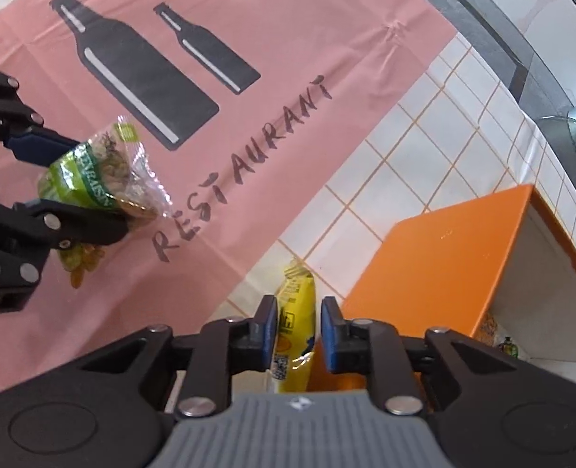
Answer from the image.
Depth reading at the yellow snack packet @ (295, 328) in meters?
~0.126 m
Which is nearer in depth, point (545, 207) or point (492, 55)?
Point (545, 207)
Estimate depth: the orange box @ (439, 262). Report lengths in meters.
~0.160 m
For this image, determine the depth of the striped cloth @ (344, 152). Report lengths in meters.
No striped cloth in this image
